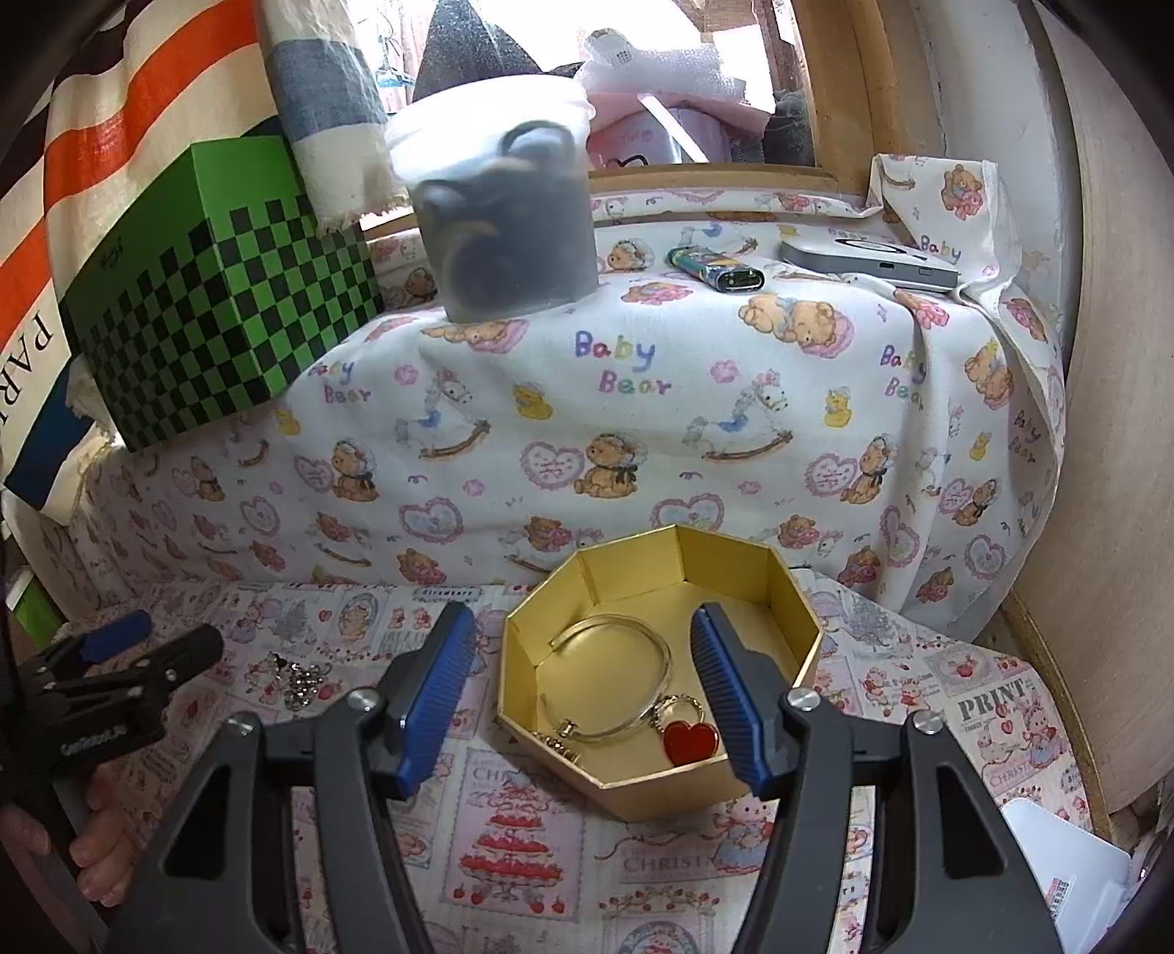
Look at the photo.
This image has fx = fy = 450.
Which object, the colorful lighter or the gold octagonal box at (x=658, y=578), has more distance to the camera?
That's the gold octagonal box.
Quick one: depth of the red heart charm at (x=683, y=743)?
Estimated at 145 mm.
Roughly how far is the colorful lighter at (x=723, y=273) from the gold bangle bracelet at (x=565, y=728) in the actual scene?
About 196 mm, straight-line.
